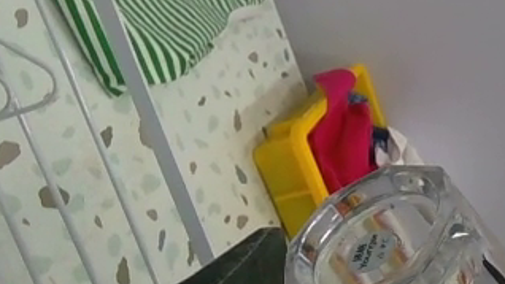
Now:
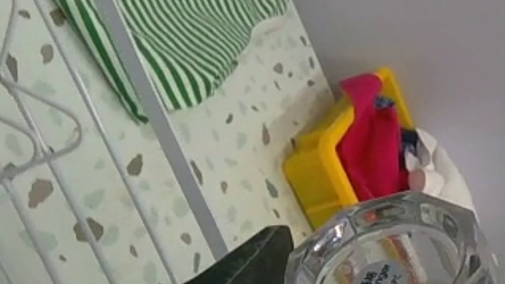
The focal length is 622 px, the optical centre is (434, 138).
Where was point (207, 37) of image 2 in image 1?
[184, 17]
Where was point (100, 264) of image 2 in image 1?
[69, 231]
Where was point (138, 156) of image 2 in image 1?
[109, 128]
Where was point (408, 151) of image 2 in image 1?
[379, 147]
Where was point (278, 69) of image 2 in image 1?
[253, 57]
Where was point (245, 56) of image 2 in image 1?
[221, 40]
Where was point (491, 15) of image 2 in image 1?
[466, 17]
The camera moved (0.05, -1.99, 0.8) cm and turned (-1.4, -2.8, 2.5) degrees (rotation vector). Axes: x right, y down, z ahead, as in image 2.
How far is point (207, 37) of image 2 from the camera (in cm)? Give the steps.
Match in image 1: (184, 17)
Lens distortion: small
Without the rotation = (184, 17) rotated by (1.4, 2.8, -2.5) degrees = (212, 14)
Disparity in y = 14 - 37 = -23 px
Pixels from centre = 14 - 138 = -124 px
Depth = (focal length * move down - pixels from centre * move ahead) / disparity = (622 * (-1.99) - (-124) * 0.8) / (-23) = (-1237.78 - (-99.2)) / (-23) = -1138.58 / (-23) = 49.5 cm
